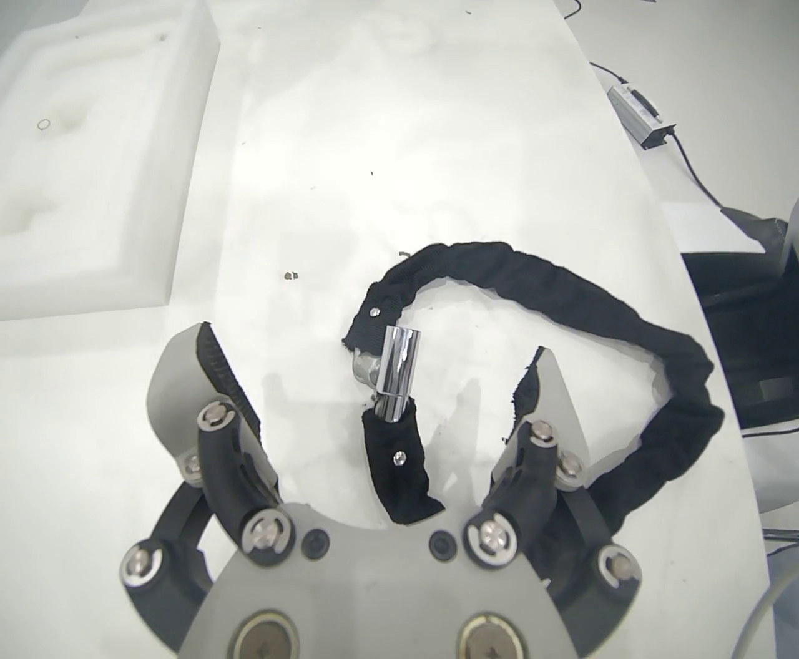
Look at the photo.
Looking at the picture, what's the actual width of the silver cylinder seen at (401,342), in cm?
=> 1.7 cm
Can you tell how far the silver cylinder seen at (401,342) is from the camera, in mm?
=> 149 mm
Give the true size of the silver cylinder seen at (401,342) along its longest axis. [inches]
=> 1.9 in
